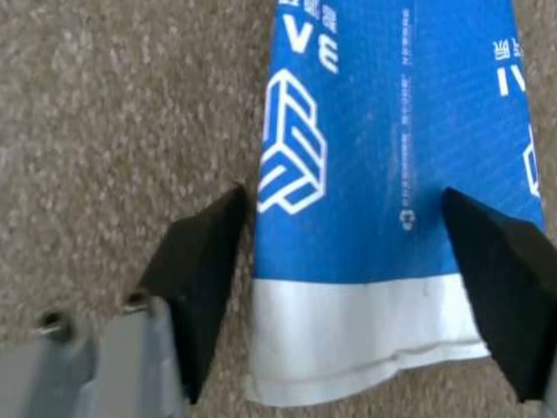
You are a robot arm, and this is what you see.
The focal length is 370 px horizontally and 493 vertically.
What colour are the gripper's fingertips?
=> The gripper's fingertips are black.
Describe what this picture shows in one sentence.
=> A flattened blue and white paper cup with white printing lies on a speckled brownish-grey surface between the two dark fingers of a gripper.
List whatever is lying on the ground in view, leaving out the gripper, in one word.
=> Cup
What's nearer the camera in this picture, the spot at (x=180, y=324) or the spot at (x=36, y=103)? Tell me briefly.
=> the spot at (x=180, y=324)
